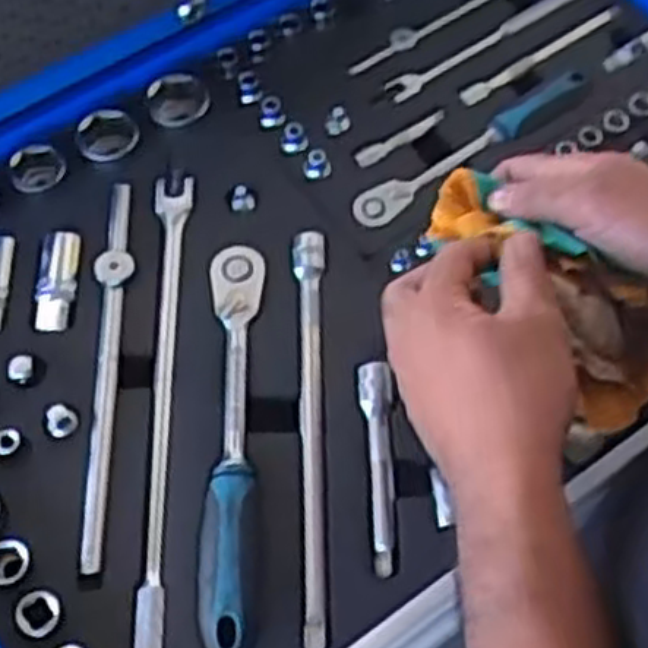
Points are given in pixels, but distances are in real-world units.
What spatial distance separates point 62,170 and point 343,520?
0.938ft

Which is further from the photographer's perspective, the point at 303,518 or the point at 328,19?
the point at 328,19

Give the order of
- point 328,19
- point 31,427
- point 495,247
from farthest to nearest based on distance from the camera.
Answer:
point 328,19 → point 31,427 → point 495,247

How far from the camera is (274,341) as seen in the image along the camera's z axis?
62.3cm

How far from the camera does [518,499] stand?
1.399 feet

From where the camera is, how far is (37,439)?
1.915 feet

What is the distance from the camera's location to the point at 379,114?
72.1cm

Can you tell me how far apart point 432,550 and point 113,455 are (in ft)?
0.60

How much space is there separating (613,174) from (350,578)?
0.813 feet

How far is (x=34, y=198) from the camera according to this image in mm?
652

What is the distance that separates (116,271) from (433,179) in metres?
0.21

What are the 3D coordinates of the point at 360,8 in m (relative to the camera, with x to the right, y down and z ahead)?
(0.027, -0.229, 0.768)

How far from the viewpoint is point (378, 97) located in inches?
28.79

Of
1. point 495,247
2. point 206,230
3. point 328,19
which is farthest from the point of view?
point 328,19

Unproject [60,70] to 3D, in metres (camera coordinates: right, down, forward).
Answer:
(-0.158, -0.152, 0.635)

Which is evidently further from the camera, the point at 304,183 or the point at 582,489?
the point at 304,183

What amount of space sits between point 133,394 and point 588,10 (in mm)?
450

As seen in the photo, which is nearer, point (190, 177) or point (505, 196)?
point (505, 196)

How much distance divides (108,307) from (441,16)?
13.26 inches

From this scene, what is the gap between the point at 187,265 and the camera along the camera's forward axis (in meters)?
0.66

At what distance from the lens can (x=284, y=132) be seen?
0.70 m

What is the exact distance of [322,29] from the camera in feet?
2.47

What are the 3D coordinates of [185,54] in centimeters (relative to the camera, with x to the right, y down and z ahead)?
(-9.4, -18.2, 71.4)
